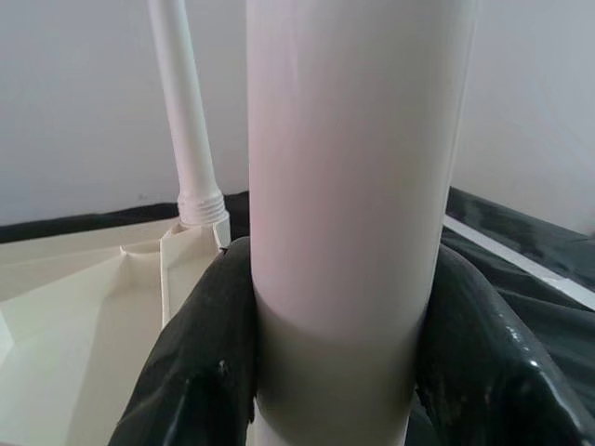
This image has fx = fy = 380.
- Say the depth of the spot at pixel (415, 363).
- 7.2 cm or so.
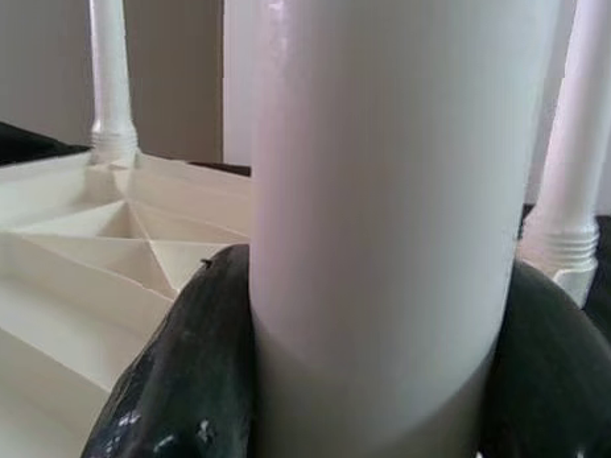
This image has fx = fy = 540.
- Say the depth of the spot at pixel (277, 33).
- 6.1 cm or so.
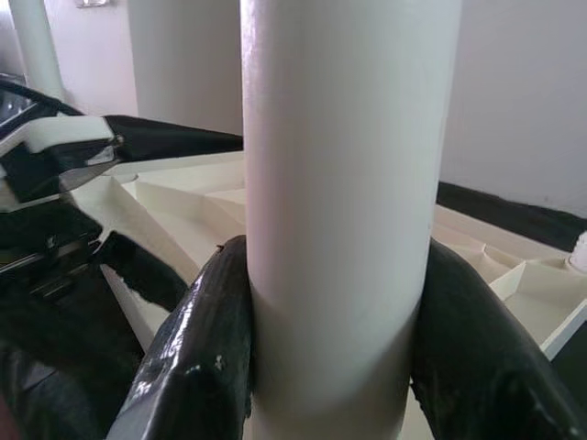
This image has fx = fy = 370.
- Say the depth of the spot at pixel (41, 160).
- 16.9 cm or so.
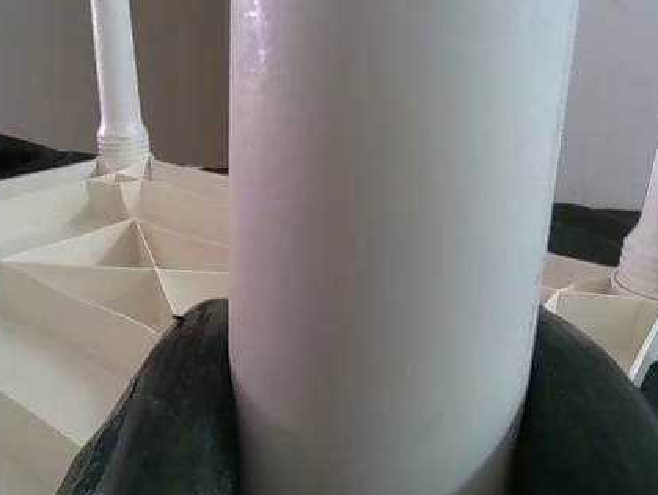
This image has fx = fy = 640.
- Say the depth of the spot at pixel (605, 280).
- 34.2 cm or so.
